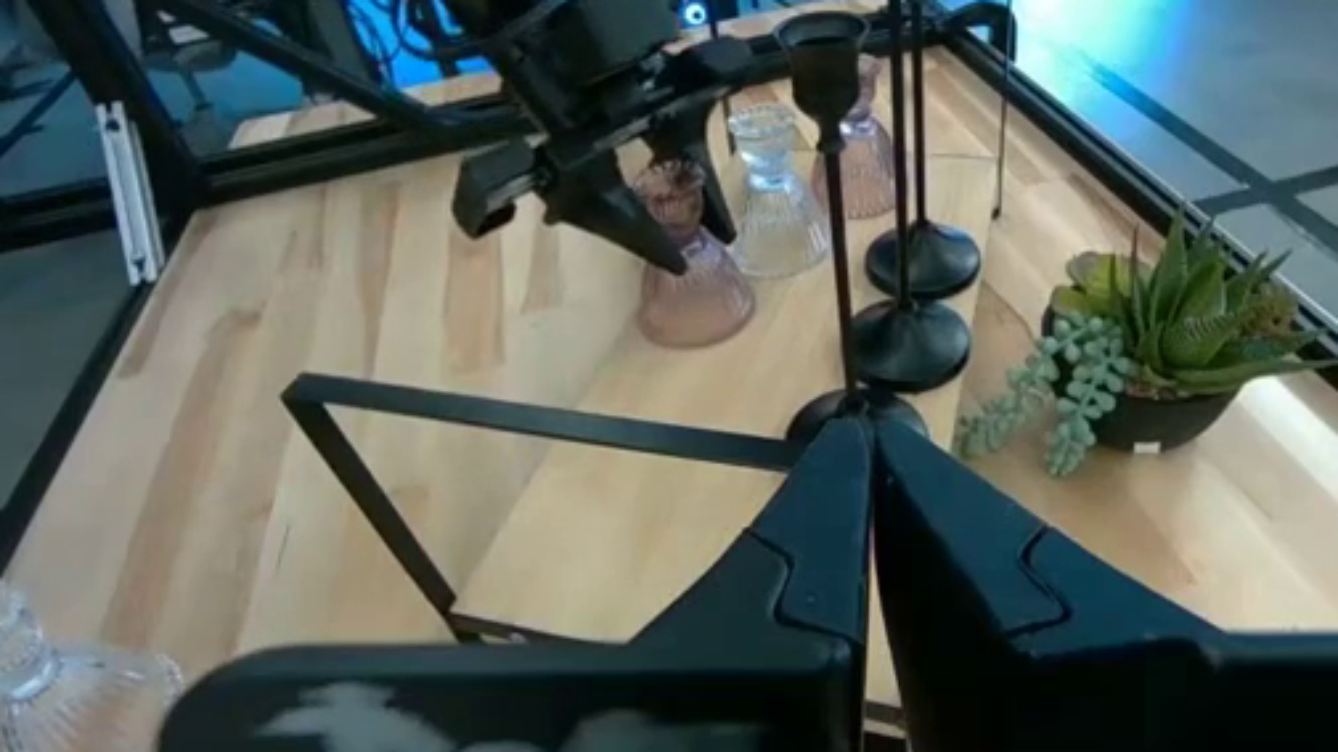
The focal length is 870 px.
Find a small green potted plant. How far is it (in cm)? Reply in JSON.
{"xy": [1167, 329], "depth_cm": 39.3}
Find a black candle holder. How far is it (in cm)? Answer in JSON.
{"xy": [820, 35], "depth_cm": 36.6}
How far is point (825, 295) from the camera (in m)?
0.511
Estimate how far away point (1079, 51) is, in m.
2.783
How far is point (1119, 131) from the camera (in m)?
2.376
